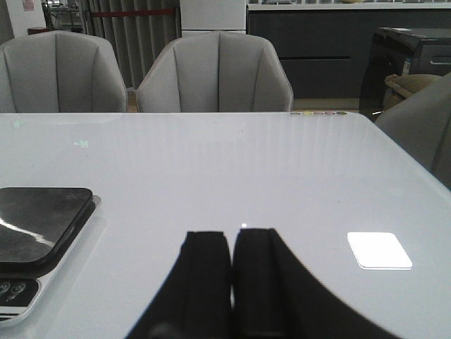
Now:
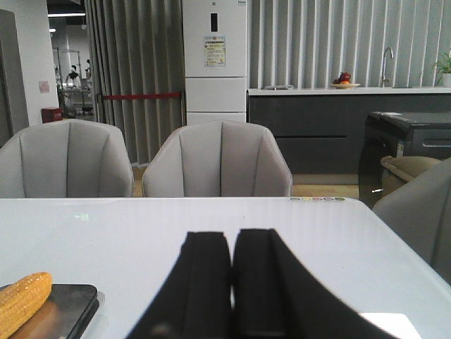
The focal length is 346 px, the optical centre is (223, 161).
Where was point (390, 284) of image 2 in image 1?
[389, 190]
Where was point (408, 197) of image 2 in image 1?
[413, 108]
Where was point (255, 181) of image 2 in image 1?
[254, 98]
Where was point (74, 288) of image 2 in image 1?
[68, 191]
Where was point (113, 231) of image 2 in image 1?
[107, 143]
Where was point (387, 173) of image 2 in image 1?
[390, 92]
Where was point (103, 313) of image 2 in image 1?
[100, 215]
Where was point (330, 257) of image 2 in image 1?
[329, 166]
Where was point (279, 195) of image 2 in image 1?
[279, 110]
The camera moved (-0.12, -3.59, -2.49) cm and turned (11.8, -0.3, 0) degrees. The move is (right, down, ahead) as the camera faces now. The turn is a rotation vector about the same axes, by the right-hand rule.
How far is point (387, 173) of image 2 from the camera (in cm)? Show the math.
Same point in image 1: (390, 92)
Lens distortion: small
Corrected for the turn = (390, 92) rotated by (-11.8, 0.3, 0) degrees = (389, 164)
Parallax in y = 164 - 173 = -9 px, too small to triangulate
Depth ≈ 162.2 cm
